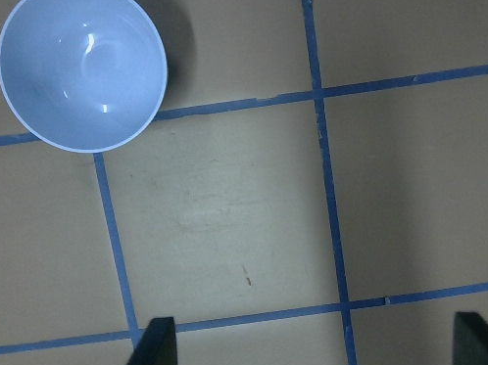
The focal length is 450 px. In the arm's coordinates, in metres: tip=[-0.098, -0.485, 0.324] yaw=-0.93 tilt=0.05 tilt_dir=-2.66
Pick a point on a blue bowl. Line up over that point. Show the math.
Blue bowl: pixel (82, 58)
Going straight down, the gripper lands at: (290, 167)
Gap right in the image ≈ -0.208 m
Gap up in the image ≈ 0.115 m
Image right, in the arm's axes = (cos(yaw), sin(yaw)) = (cos(-0.93), sin(-0.93)) = (0.598, -0.802)
Image up, in the arm's axes = (-sin(yaw), cos(yaw)) = (0.802, 0.598)
Move = gap right × image right + gap up × image up = -0.208 × (0.598, -0.802) + 0.115 × (0.802, 0.598) = (-0.032, 0.236) m
Target = tip + move = (-0.098, -0.485) + (-0.032, 0.236) = (-0.130, -0.249) m
Distance to move = √((-0.032)² + 0.236²) = 0.238 m
Lined up already (within 0.02 m)? 0.238 ≥ 0.02, so no
